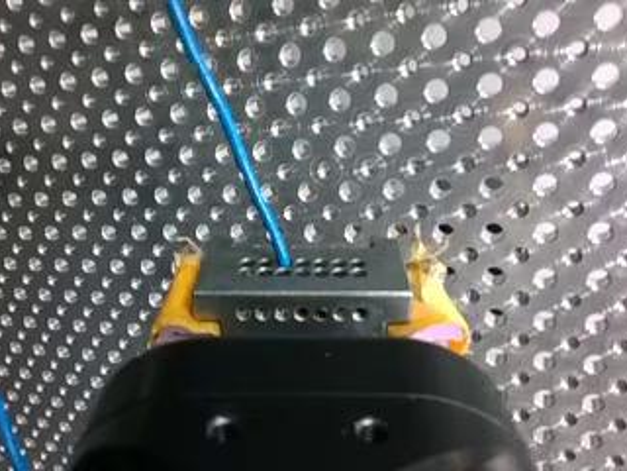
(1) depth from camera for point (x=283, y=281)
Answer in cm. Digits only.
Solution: 11.6
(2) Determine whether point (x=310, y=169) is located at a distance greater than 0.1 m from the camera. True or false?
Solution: True
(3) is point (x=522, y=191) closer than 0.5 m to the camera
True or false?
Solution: True
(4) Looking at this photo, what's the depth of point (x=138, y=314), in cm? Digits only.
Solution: 33.5
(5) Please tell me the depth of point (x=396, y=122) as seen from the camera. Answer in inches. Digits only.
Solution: 9.7
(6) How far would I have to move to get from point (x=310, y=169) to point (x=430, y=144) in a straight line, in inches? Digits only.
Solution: 2.2
